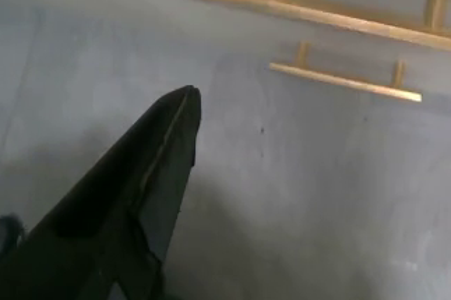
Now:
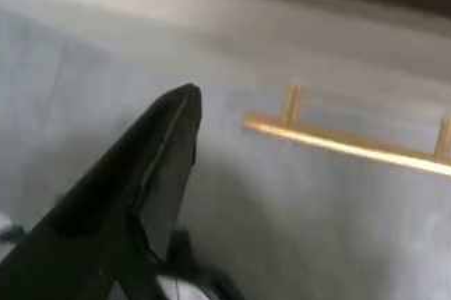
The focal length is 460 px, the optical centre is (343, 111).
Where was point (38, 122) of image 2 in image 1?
[1, 135]
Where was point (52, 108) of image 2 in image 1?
[16, 120]
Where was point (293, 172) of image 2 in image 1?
[273, 187]
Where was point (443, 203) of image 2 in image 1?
[438, 220]
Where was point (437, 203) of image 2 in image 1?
[432, 220]
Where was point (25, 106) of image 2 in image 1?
out of view
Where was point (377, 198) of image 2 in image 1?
[365, 215]
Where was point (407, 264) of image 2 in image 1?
[399, 288]
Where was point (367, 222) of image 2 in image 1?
[355, 242]
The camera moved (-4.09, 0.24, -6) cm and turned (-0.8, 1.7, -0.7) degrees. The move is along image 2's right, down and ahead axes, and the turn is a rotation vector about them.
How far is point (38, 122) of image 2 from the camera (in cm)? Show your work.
Match in image 1: (1, 135)
Lens distortion: small
Corrected for the turn = (1, 135) rotated by (0.8, -1.7, 0.7) degrees = (-21, 125)
Shift in x = -21 - 38 = -59 px
Pixels from centre = -21 - 343 = -364 px
Depth = (focal length × move right - pixels from centre × move ahead) / shift = (460 × (-4.09) - (-364) × (-6)) / (-59) = (-1881.4 - 2184) / (-59) = -4065.4 / (-59) = 68.9 cm
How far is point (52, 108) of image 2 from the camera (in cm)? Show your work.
Match in image 1: (16, 120)
Lens distortion: small
Corrected for the turn = (16, 120) rotated by (0.8, -1.7, 0.7) degrees = (-5, 110)
Shift in x = -5 - 52 = -57 px
Pixels from centre = -5 - 343 = -348 px
Depth = (focal length × move right - pixels from centre × move ahead) / shift = (460 × (-4.09) - (-348) × (-6)) / (-57) = (-1881.4 - 2088) / (-57) = -3969.4 / (-57) = 69.6 cm
